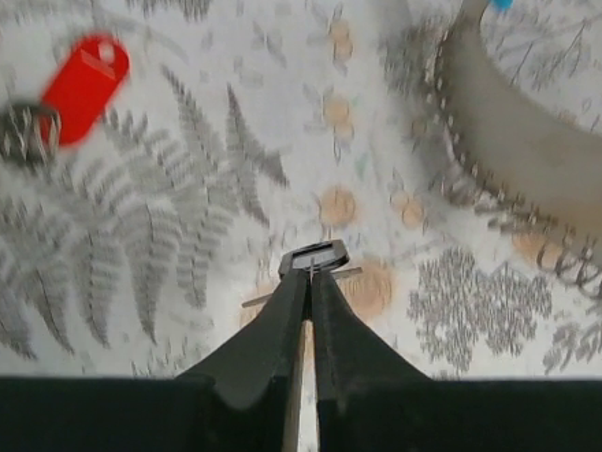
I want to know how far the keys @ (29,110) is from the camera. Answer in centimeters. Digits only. 20.1
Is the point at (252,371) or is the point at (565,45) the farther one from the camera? point at (565,45)
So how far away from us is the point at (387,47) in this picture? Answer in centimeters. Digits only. 24.9
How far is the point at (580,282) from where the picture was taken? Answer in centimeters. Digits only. 28.4
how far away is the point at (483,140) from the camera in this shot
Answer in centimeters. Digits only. 25.4
